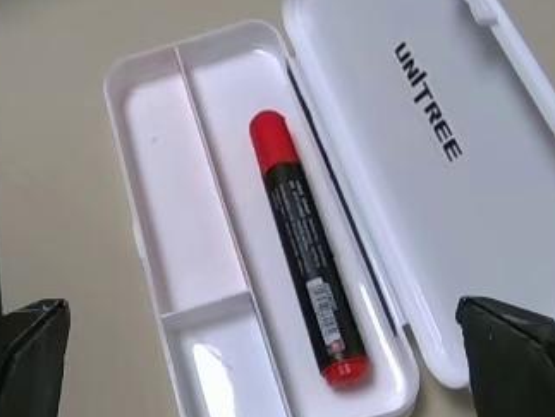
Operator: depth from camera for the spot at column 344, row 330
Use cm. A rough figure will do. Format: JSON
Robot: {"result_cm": 24}
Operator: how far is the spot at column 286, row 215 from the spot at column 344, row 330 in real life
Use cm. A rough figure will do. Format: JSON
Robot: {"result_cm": 5}
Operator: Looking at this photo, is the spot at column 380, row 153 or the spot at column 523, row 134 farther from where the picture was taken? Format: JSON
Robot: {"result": "spot at column 380, row 153"}
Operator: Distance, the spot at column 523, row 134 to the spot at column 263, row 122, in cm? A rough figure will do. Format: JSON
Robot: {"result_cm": 12}
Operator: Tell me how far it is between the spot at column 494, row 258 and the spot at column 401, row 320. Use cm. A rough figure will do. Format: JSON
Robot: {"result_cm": 5}
